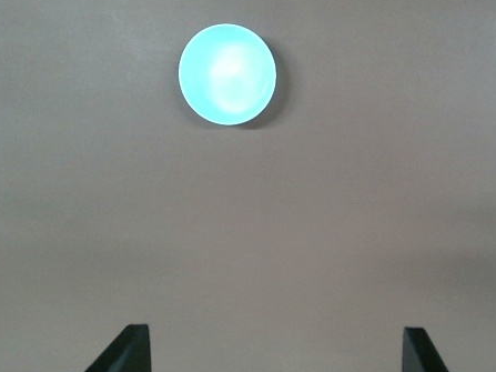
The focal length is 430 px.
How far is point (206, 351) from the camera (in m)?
0.631
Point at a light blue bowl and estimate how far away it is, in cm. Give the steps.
Location: (225, 68)
Opposite edges: (227, 23), (227, 124)
Span in pixels = 124 - 23 = 101 px
Actual span: about 12.2 cm
Distance = focal length * actual span / span in pixels = 430 * 12.2 / 101 = 51.9 cm
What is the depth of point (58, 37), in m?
0.562
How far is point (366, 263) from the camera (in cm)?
59.7
